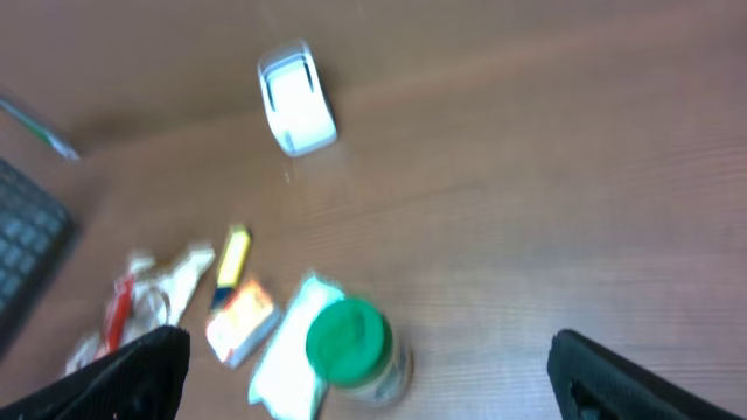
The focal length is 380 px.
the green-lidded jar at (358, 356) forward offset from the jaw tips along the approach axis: 13.2cm
